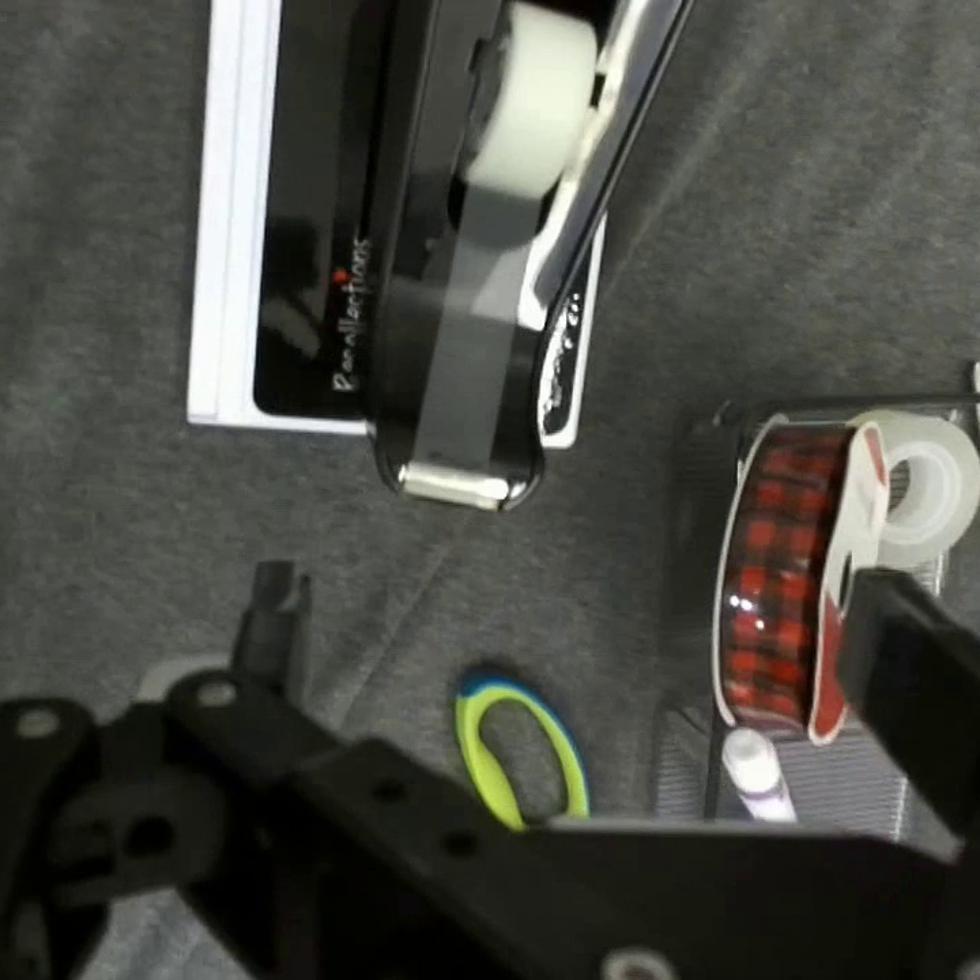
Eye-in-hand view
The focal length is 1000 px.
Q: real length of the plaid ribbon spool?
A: 3.6 inches
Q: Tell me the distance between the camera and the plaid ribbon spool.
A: 11.4 inches
